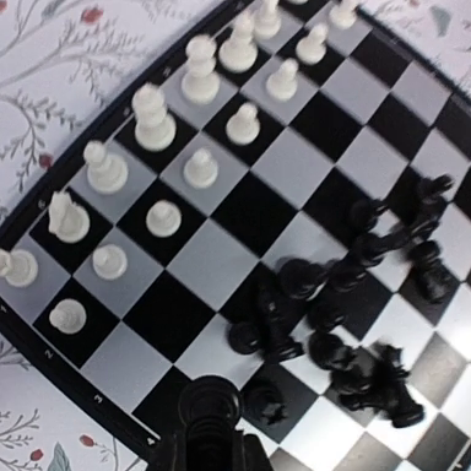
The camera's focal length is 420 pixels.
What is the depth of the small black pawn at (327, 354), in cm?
19.8
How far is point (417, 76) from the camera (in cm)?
21.9
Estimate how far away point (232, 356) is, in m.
0.19
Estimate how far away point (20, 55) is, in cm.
22.8
